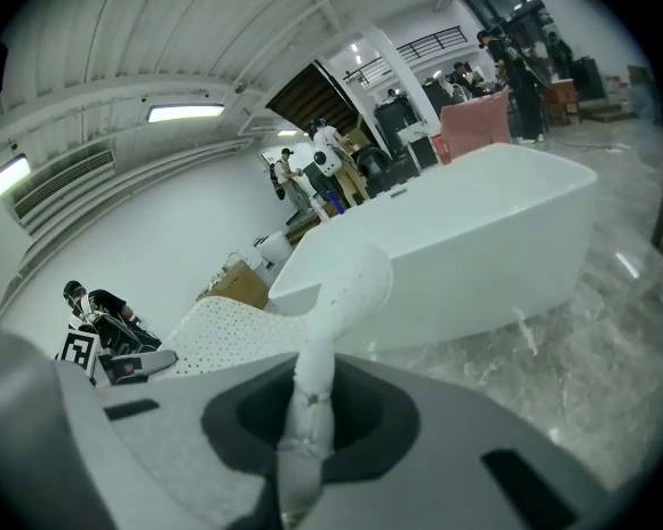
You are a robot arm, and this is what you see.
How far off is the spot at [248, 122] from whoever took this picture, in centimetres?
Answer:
Roughly 258.9 cm from the viewpoint.
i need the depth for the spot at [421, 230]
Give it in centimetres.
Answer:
Roughly 52.0 cm from the viewpoint.
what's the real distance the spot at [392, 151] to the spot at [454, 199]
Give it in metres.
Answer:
I'd say 2.950 m.
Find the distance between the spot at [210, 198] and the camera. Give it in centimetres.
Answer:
263.2 cm, roughly.
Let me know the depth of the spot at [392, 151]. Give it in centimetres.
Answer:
Around 275.2 cm.
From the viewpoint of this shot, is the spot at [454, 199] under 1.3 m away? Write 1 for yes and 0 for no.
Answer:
1
